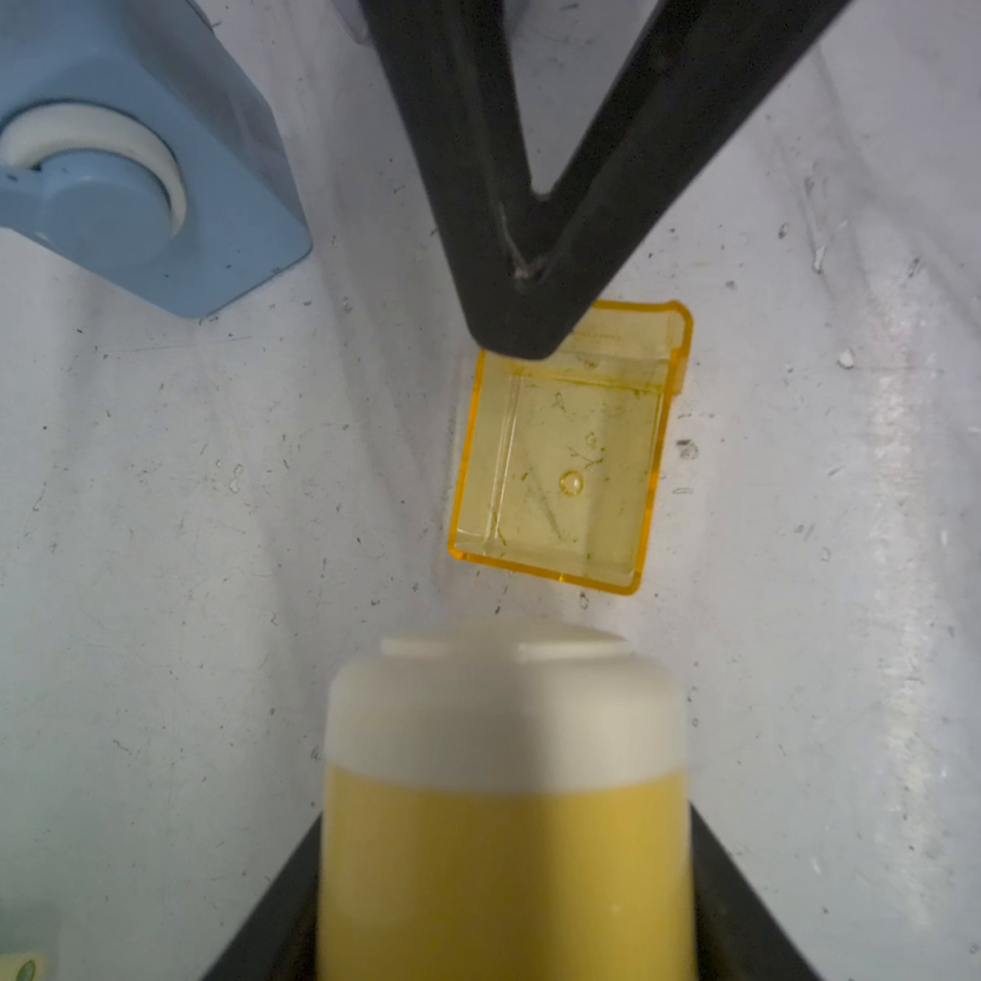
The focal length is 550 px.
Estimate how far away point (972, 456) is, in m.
0.125
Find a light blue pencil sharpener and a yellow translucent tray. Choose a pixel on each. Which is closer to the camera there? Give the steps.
Light blue pencil sharpener: at (100, 127), depth ≈ 11.2 cm
Yellow translucent tray: at (558, 475), depth ≈ 14.7 cm
Compare the depths: 11.2 < 14.7
Closer: light blue pencil sharpener
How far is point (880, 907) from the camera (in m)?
0.120
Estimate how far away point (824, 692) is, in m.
0.127
